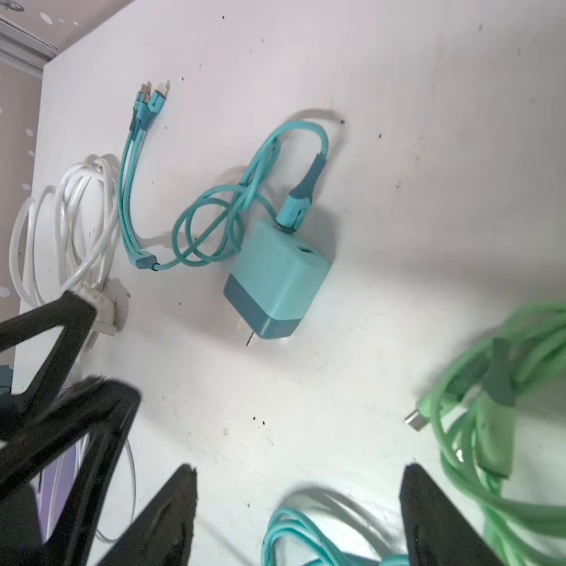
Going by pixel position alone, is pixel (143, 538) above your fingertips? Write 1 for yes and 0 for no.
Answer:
0.
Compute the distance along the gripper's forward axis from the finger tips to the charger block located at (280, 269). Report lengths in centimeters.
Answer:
8.5 centimeters or so.
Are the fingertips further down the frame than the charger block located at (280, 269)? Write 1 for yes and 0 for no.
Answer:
1.
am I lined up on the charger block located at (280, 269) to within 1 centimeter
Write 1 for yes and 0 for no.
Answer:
0
